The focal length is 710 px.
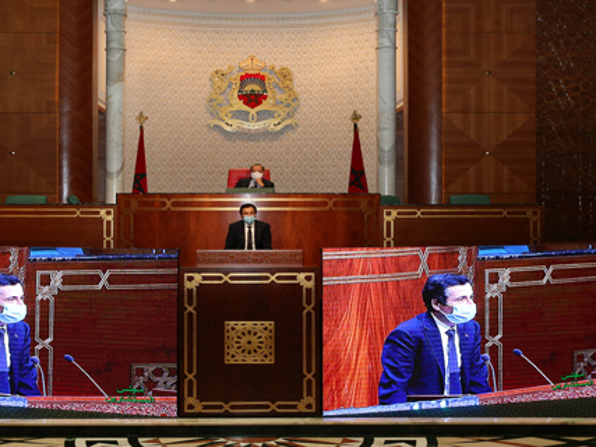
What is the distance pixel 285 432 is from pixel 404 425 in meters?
0.75

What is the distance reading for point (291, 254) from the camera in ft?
16.0

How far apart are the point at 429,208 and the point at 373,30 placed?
483 cm

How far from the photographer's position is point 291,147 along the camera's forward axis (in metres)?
11.6

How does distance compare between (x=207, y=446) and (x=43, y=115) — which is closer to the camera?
(x=207, y=446)

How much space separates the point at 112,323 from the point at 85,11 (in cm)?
554

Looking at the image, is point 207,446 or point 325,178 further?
point 325,178

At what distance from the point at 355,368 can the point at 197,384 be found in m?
1.02

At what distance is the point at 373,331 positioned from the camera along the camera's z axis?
465cm

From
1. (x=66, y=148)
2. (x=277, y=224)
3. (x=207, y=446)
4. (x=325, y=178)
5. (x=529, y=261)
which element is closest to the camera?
(x=207, y=446)

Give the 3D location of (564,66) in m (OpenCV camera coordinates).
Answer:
(3.17, -1.87, 8.69)

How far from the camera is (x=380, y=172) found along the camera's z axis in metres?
9.42

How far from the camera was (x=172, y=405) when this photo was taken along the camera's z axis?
14.9ft

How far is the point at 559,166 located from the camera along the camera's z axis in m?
8.68

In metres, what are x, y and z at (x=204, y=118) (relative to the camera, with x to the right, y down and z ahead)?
(-1.53, -1.72, 11.56)

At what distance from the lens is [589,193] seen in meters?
8.66

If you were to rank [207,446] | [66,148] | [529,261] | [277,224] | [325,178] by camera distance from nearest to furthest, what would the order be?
[207,446], [529,261], [277,224], [66,148], [325,178]

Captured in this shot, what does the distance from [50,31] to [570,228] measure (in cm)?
663

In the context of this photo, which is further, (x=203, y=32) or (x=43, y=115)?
(x=203, y=32)

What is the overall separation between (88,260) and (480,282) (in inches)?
104

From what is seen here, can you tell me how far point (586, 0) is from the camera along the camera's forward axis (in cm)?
873

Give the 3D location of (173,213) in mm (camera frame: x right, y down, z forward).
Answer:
(-1246, -105, 7072)

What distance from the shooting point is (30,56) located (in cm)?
836
